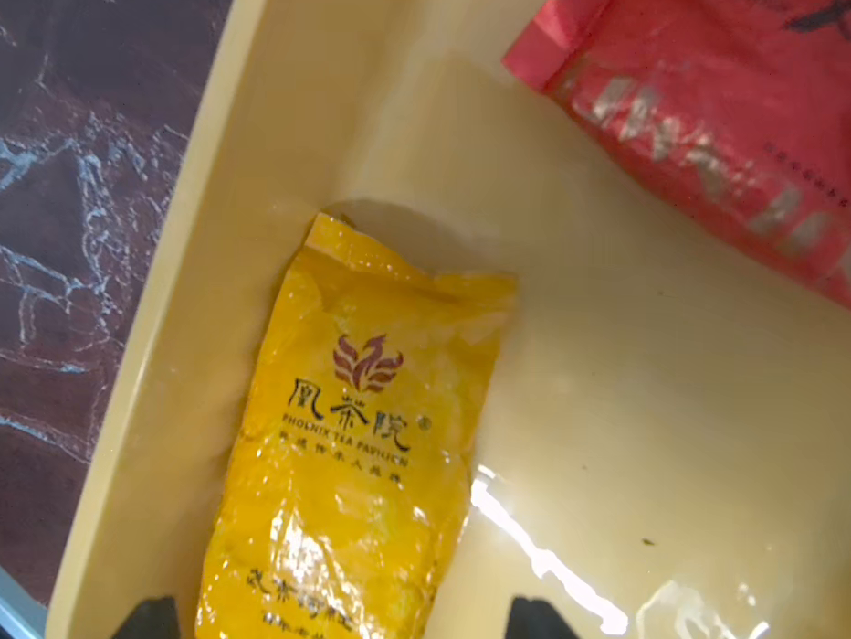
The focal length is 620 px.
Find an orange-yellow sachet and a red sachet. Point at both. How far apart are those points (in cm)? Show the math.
Orange-yellow sachet: at (351, 489), depth ≈ 13.9 cm
Red sachet: at (844, 90), depth ≈ 10.7 cm
Difference across the image ≈ 11.3 cm
Depth difference = 13.9 - 10.7 = 3.2 cm
Straight-line distance = √(difference across the image² + depth difference²) = √(11.3² + 3.2²) = 11.7 cm
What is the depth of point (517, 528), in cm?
16.3
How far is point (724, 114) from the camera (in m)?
0.114
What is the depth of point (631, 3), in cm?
12.3
